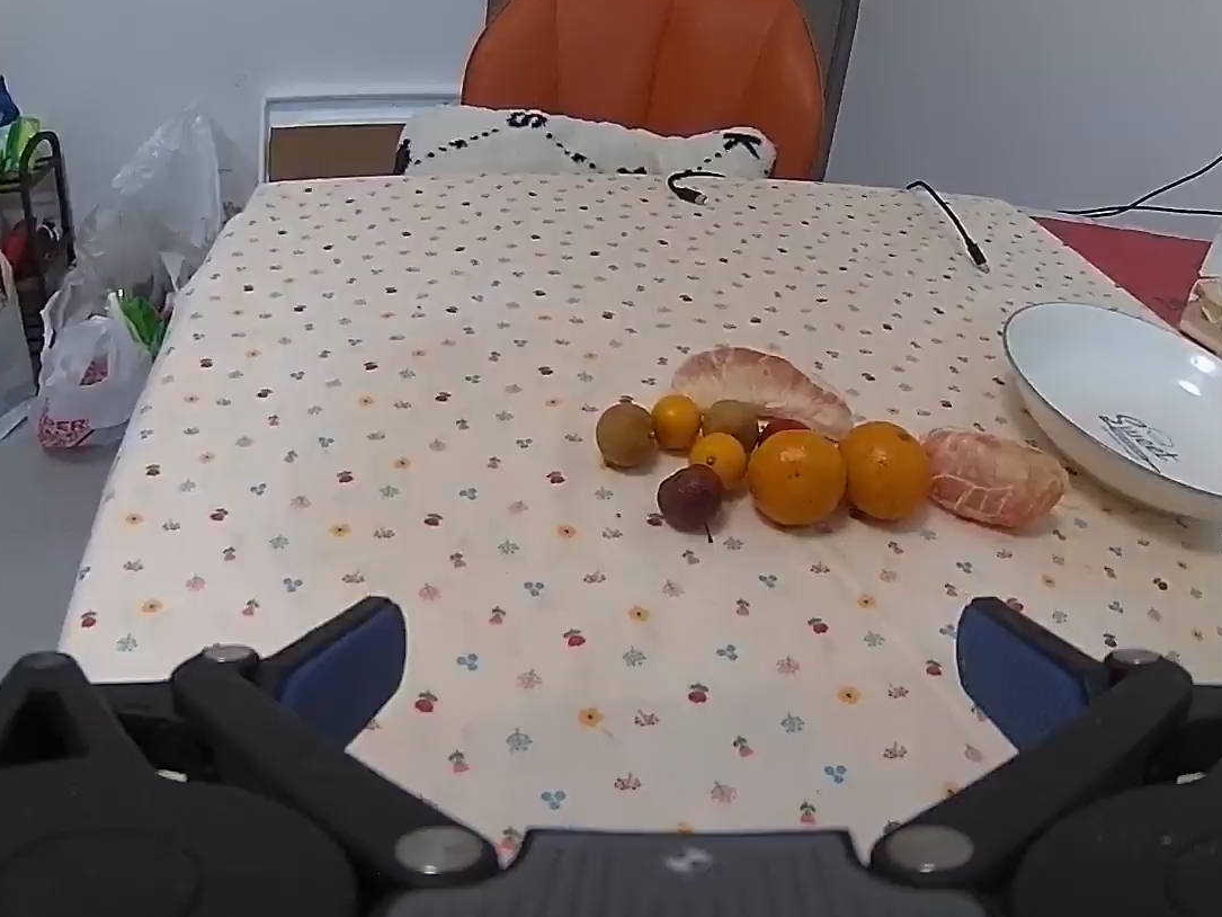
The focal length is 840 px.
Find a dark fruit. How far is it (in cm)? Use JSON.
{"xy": [692, 495], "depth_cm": 32.3}
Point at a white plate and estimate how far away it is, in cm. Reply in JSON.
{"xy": [1135, 402], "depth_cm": 46.6}
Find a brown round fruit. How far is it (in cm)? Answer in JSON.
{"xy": [623, 433], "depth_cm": 34.8}
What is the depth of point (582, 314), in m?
0.467
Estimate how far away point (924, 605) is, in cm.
31.1
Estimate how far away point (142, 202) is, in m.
1.341
